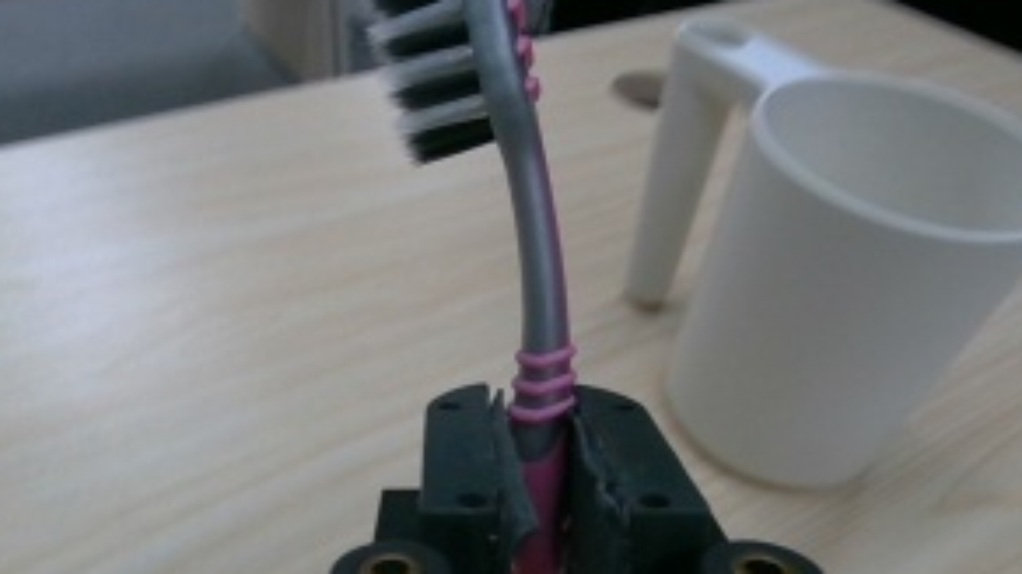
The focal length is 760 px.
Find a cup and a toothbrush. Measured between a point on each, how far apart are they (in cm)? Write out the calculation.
Cup: pixel (904, 194), depth: about 22.0 cm
Toothbrush: pixel (449, 36), depth: about 8.9 cm
Difference across the image: about 13.0 cm
Depth difference = 22.0 - 8.9 = 13.1 cm
Straight-line distance = sqrt(difference across the image^2 + depth difference^2) = sqrt(13.0^2 + 13.1^2) = 18.5 cm
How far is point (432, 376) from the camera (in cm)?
25.9
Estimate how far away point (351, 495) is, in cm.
22.4
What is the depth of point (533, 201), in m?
0.087
